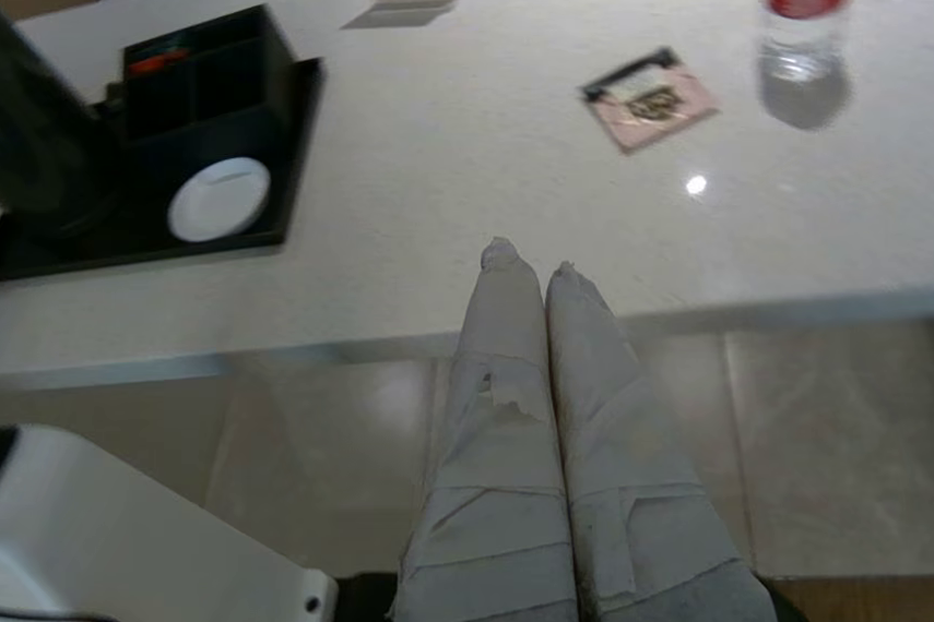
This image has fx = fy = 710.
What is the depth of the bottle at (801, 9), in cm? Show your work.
Physical size ≈ 6.1 cm
Edges: (765, 6), (846, 14)
Size in pixels = √((846 - 765)² + (14 - 6)²) = 81 px
Depth = focal length × physical size / size in pixels = 710 × 6.1 / 81 = 53.5 cm
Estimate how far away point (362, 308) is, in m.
0.592
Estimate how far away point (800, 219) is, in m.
0.524
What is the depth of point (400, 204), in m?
0.639
